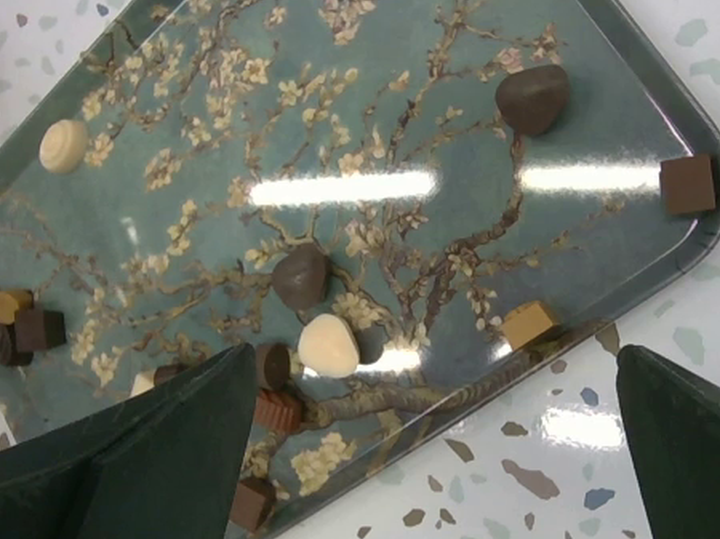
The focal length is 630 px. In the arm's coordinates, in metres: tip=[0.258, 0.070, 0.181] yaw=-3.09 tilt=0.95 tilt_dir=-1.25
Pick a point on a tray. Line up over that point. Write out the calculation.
Tray: at (292, 90)
Spot straight below the gripper: (551, 332)
Offset right in the picture: about -0.145 m
Offset up in the picture: about 0.131 m
Picture right, in the arm's axes = (cos(yaw), sin(yaw)) = (cos(-3.09), sin(-3.09)) = (-0.999, -0.052)
Picture up, in the arm's axes = (-sin(yaw), cos(yaw)) = (0.052, -0.999)
Move = offset right * picture right + offset up * picture up = -0.145 * (-0.999, -0.052) + 0.131 * (0.052, -0.999) = (0.152, -0.123) m
Goal = tip + move = (0.258, 0.070) + (0.152, -0.123) = (0.410, -0.053) m
Distance to move = sqrt(0.152^2 + (-0.123)^2) = 0.196 m
Lined up already (within 0.02 m)? 0.196 >= 0.02, so no
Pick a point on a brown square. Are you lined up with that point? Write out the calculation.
Brown square: at (687, 178)
Spot straight below the gripper: (551, 332)
Offset right in the picture: about 0.058 m
Offset up in the picture: about 0.067 m
Picture right, in the arm's axes = (cos(yaw), sin(yaw)) = (cos(-3.09), sin(-3.09)) = (-0.999, -0.052)
Picture up, in the arm's axes = (-sin(yaw), cos(yaw)) = (0.052, -0.999)
Move = offset right * picture right + offset up * picture up = 0.058 * (-0.999, -0.052) + 0.067 * (0.052, -0.999) = (-0.054, -0.070) m
Goal = tip + move = (0.258, 0.070) + (-0.054, -0.070) = (0.204, 0.000) m
Distance to move = sqrt((-0.054)^2 + (-0.070)^2) = 0.088 m
Lined up (within 0.02 m)? 0.088 >= 0.02, so no
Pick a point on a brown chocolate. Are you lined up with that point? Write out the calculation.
Brown chocolate: at (533, 95)
Spot straight below the gripper: (551, 332)
Offset right in the picture: about -0.006 m
Offset up in the picture: about 0.105 m
Picture right, in the arm's axes = (cos(yaw), sin(yaw)) = (cos(-3.09), sin(-3.09)) = (-0.999, -0.052)
Picture up, in the arm's axes = (-sin(yaw), cos(yaw)) = (0.052, -0.999)
Move = offset right * picture right + offset up * picture up = -0.006 * (-0.999, -0.052) + 0.105 * (0.052, -0.999) = (0.011, -0.105) m
Goal = tip + move = (0.258, 0.070) + (0.011, -0.105) = (0.269, -0.035) m
Distance to move = sqrt(0.011^2 + (-0.105)^2) = 0.106 m
Lined up (within 0.02 m)? 0.106 >= 0.02, so no
